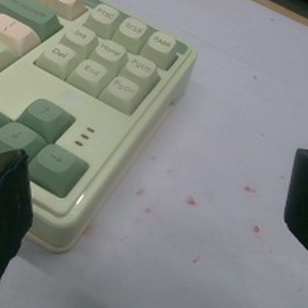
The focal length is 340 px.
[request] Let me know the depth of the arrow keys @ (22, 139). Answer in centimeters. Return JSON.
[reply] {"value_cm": 13.3}
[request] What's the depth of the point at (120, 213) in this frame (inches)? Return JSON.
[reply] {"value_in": 6.3}
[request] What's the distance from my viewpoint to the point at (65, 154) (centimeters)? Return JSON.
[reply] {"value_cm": 13.6}
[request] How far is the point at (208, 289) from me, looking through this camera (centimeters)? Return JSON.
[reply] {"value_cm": 15.1}
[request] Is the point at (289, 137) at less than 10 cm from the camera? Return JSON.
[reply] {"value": false}
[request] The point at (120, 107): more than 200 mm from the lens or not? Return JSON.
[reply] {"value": false}
